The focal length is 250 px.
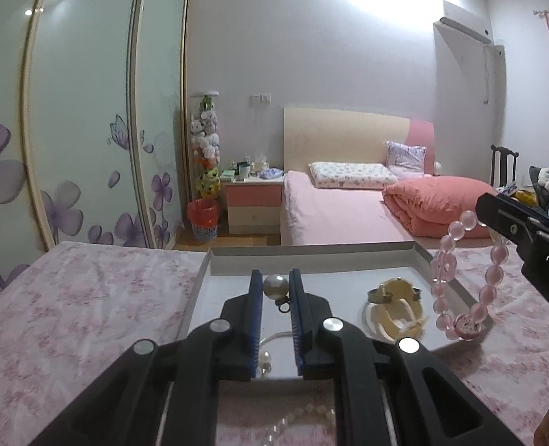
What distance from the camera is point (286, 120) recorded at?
195.8 cm

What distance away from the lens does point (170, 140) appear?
1749 mm

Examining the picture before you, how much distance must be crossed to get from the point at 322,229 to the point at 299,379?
1.04 m

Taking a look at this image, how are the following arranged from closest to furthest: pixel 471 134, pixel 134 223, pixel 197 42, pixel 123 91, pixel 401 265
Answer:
1. pixel 401 265
2. pixel 123 91
3. pixel 134 223
4. pixel 197 42
5. pixel 471 134

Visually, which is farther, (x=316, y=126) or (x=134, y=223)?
(x=316, y=126)

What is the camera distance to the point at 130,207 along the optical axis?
1.28 m

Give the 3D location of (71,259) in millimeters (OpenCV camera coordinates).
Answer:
(-373, 71, 341)

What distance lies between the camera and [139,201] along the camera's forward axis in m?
1.38

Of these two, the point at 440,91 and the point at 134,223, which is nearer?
the point at 134,223

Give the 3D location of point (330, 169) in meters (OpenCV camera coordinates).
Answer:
(0.422, -0.406, 1.834)

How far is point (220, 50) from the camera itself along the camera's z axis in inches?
69.00

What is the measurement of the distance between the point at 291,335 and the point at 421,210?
1.04 metres

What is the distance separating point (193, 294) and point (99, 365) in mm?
138

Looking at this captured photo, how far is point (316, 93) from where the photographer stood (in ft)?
6.26

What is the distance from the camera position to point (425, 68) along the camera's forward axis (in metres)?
1.75

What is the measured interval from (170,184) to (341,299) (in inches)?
71.41

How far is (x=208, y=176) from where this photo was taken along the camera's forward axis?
6.428ft

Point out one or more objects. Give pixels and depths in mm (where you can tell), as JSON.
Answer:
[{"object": "pink translucent bead bracelet", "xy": [468, 277]}, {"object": "shallow white tray", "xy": [337, 290], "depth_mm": 307}, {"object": "large grey pearl pendant", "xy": [276, 287], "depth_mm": 116}]
